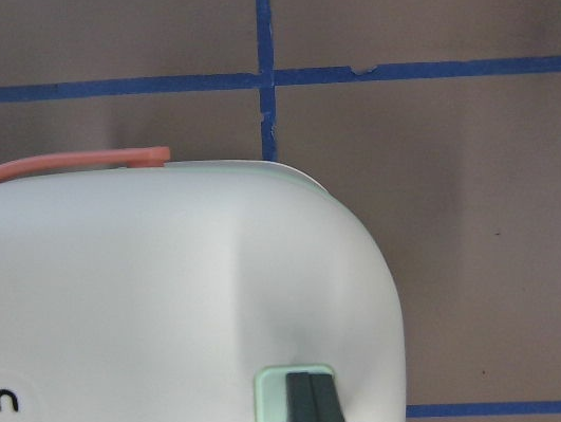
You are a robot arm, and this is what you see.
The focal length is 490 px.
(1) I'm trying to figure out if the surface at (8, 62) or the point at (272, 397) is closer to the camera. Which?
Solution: point at (272, 397)
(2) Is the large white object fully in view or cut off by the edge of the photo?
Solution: It is cut off by the left and bottom edges of the photo.
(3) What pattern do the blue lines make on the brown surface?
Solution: a grid of straight lines
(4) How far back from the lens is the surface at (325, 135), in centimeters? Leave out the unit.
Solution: 32.1
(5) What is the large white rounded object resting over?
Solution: a brown surface with blue lines
